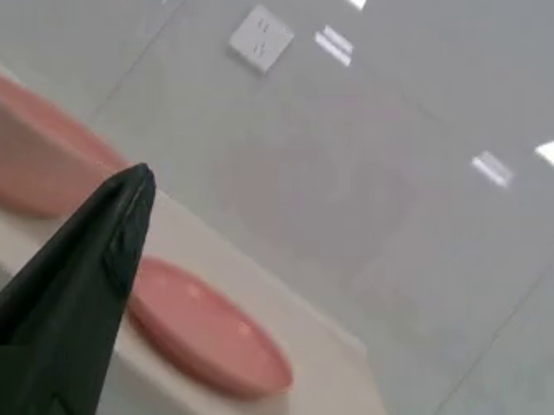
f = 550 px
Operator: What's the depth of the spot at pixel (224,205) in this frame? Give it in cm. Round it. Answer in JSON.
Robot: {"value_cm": 94}
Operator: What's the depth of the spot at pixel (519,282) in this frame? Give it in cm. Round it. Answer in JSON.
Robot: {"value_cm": 89}
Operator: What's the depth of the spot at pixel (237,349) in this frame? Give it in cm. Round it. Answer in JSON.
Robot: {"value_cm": 49}
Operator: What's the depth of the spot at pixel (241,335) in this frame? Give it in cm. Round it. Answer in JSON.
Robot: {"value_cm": 51}
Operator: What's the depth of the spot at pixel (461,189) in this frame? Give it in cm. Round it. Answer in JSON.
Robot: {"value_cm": 90}
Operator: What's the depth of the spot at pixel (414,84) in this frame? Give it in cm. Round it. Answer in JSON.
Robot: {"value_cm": 90}
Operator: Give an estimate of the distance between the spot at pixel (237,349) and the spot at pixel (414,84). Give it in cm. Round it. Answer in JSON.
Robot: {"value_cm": 60}
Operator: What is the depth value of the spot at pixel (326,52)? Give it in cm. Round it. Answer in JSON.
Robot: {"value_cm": 92}
